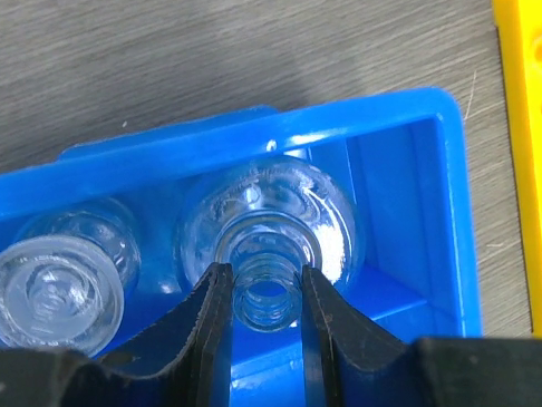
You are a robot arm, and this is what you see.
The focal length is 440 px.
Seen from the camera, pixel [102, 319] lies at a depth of 13 cm.
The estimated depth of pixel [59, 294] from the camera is 12 cm.
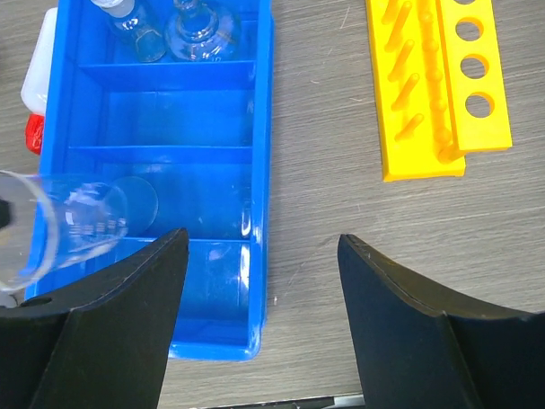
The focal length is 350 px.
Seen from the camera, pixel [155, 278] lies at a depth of 11 cm.
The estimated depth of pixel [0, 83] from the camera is 41 cm.
